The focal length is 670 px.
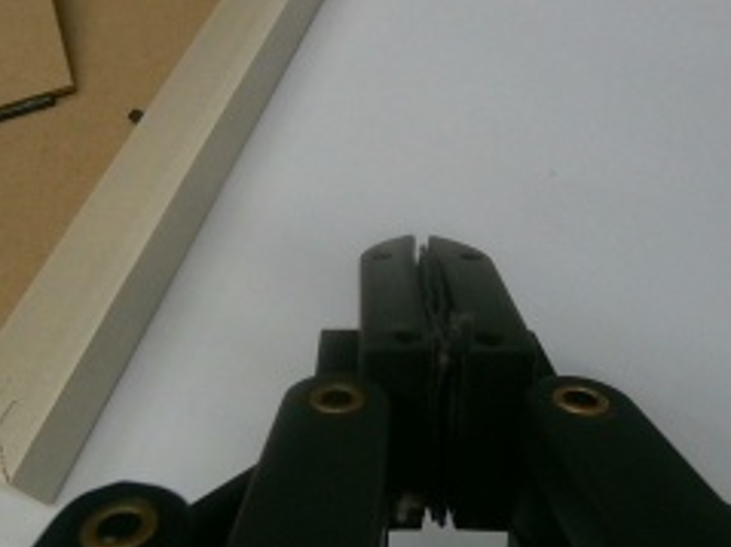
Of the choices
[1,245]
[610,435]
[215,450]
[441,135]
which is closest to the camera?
[610,435]

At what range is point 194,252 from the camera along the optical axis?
181 mm

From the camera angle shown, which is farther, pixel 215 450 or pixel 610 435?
pixel 215 450

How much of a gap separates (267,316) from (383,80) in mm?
91

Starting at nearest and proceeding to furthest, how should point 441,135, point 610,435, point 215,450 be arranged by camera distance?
point 610,435 < point 215,450 < point 441,135

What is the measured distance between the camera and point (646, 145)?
0.190m

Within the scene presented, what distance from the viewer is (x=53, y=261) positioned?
0.166 metres

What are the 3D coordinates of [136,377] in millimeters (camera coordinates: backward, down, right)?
(-161, 25, -56)

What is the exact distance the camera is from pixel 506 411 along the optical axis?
0.076 metres

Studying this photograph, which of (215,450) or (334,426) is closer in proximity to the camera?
(334,426)

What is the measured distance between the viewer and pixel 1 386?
0.487 ft

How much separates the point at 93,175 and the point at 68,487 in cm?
8.4

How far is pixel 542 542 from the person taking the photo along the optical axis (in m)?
0.071

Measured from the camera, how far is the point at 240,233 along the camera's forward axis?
18.3cm

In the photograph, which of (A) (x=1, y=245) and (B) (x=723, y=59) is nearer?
(A) (x=1, y=245)

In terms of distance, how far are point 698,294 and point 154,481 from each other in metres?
0.136

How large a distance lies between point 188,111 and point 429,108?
0.238 ft

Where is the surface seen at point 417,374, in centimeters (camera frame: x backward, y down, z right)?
(-7.7, 1.2, 0.6)

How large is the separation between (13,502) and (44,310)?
4.4 cm

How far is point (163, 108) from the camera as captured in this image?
193 mm

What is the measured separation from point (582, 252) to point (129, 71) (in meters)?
0.146

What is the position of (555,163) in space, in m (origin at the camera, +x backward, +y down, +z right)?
(-0.189, -0.031, 0.054)

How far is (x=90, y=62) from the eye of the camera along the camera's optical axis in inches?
8.22
